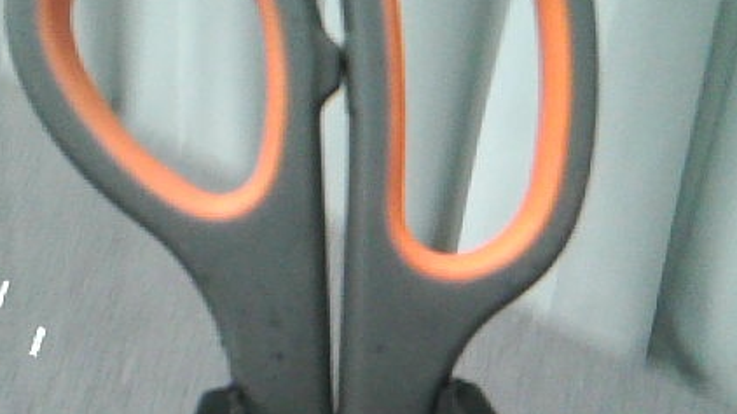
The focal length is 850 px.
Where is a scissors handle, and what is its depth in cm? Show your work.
Location: (414, 299)
Edge pixels: (351, 179), (587, 172)
Size in pixels = √((587 − 351)² + (179 − 172)²) = 236 px
Real size ≈ 3.8 cm
Depth = focal length × real size ÷ size in pixels = 850 × 3.8 ÷ 236 = 13.7 cm
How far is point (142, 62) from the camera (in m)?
0.68
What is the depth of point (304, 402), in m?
0.12
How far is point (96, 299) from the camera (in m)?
0.49
